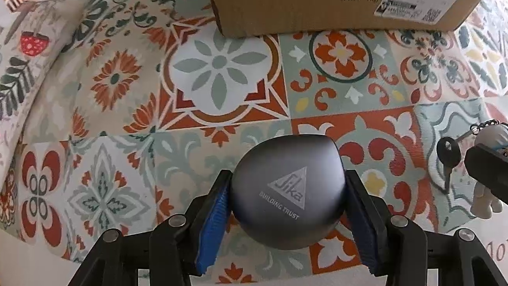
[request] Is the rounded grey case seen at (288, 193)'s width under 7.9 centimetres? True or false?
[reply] true
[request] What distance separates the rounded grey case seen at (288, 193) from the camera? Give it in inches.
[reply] about 3.9 inches
